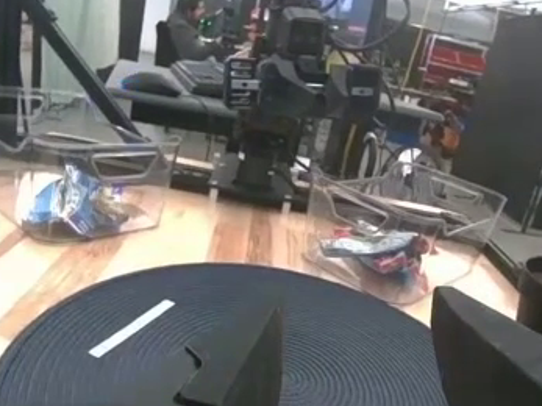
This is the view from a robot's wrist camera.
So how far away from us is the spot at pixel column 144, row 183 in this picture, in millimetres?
577 mm.

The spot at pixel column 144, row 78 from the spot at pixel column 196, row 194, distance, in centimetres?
48.6 cm.

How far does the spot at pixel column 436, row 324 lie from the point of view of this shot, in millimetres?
100 mm.

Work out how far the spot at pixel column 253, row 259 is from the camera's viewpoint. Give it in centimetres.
57.5 cm.

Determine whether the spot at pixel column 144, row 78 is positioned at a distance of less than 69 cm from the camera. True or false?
False.

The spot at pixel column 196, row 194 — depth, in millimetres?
757 mm.

